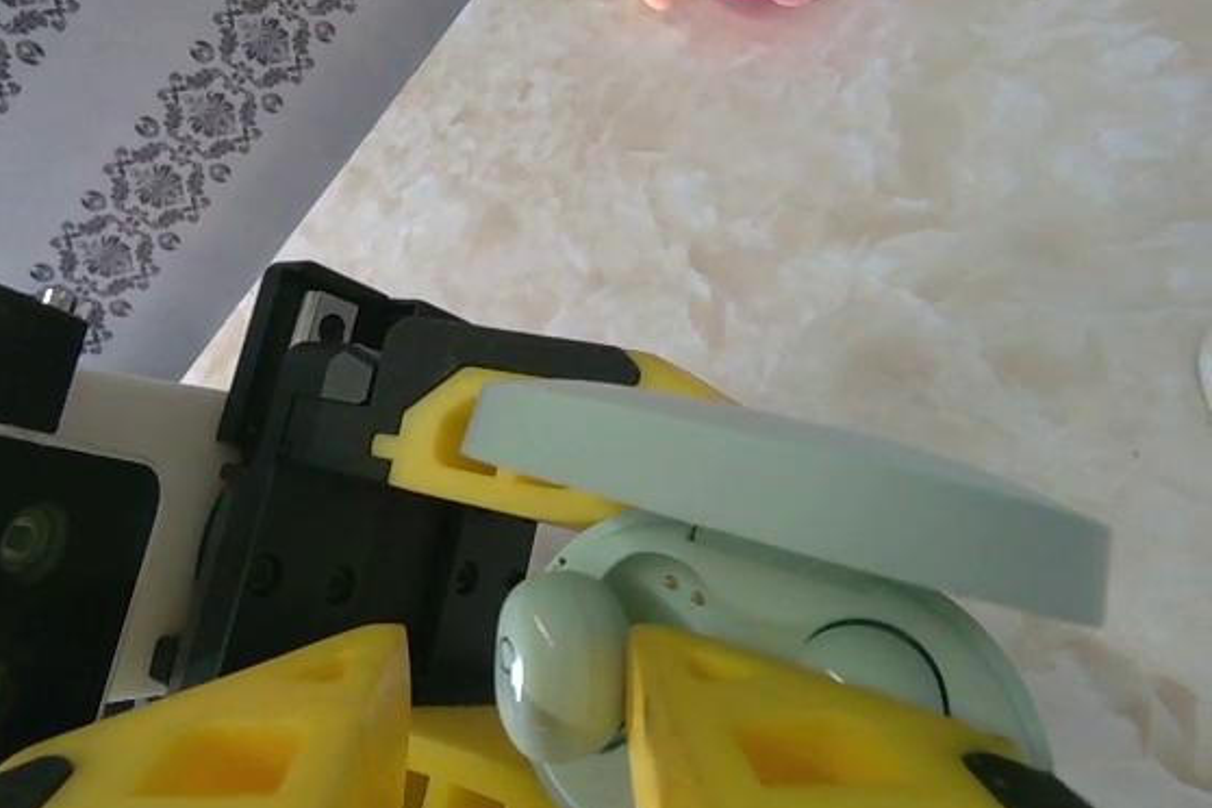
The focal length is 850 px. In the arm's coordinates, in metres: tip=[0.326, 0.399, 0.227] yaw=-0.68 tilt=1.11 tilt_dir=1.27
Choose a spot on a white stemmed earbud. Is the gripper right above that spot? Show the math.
White stemmed earbud: at (563, 624)
Spot straight below the gripper: (530, 659)
Offset right in the image: about 0.006 m
Offset up in the image: about 0.004 m
Image right, in the arm's axes = (cos(yaw), sin(yaw)) = (cos(-0.68), sin(-0.68)) = (0.778, -0.629)
Image up, in the arm's axes = (-sin(yaw), cos(yaw)) = (0.629, 0.778)
Move = offset right * image right + offset up * image up = 0.006 * (0.778, -0.629) + 0.004 * (0.629, 0.778) = (0.007, -0.001) m
Goal = tip + move = (0.326, 0.399) + (0.007, -0.001) = (0.333, 0.398) m
Distance to move = sqrt(0.007^2 + (-0.001)^2) = 0.007 m
Lined up (within 0.02 m)? 0.007 < 0.02, so yes
